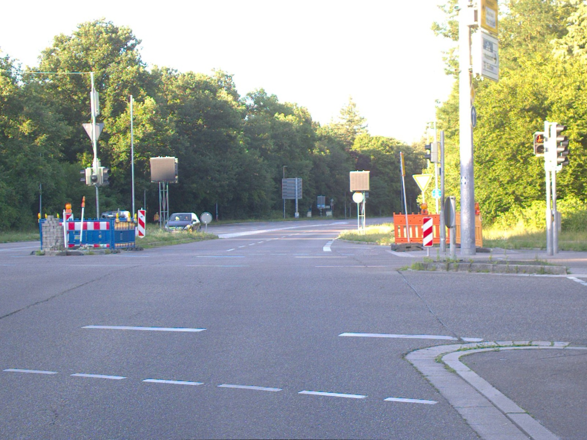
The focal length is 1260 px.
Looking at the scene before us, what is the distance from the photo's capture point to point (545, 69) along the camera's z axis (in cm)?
6505

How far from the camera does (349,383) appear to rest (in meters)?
10.1

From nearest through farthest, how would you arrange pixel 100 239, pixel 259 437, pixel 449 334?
1. pixel 259 437
2. pixel 449 334
3. pixel 100 239

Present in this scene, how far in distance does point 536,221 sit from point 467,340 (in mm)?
45452

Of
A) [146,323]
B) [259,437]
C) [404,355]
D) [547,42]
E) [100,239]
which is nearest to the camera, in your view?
[259,437]

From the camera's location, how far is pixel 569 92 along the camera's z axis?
6169 centimetres

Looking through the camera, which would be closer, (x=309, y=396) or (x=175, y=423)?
(x=175, y=423)

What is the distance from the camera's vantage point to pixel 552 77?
63.0 metres

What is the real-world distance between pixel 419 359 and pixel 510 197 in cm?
5063

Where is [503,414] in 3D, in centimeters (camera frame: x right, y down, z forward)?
(148, 136, 887)

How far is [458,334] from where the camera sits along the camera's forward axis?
13.3 m

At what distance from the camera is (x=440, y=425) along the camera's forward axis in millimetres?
8412

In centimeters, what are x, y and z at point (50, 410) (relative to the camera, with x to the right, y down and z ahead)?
(-172, 134, 888)

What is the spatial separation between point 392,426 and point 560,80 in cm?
5553

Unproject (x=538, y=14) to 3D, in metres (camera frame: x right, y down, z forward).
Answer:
(14.85, -12.42, 76.57)

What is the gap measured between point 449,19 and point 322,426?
7344 centimetres

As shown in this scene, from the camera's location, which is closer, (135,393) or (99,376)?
(135,393)

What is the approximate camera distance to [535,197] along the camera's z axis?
60.9 m

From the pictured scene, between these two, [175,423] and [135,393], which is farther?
[135,393]

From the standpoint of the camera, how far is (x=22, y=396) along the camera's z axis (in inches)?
374

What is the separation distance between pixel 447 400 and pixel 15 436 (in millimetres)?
3165

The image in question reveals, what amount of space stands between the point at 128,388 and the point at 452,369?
2.87 m

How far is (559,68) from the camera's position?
6334 cm
